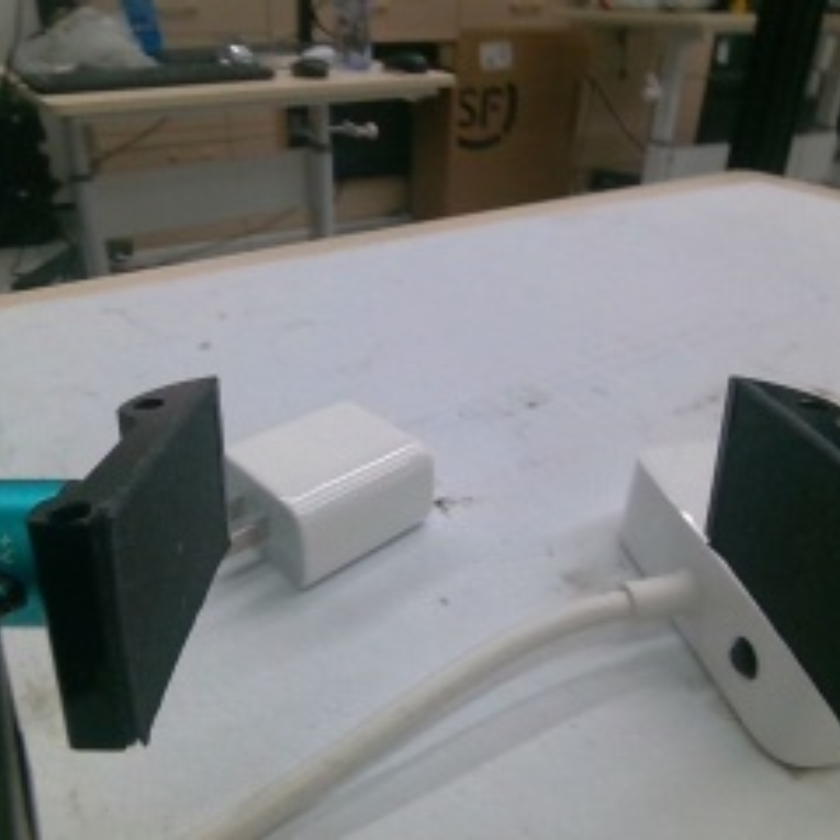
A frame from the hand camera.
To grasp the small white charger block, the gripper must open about 1.9 inches.
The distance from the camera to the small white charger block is 8.3 inches.
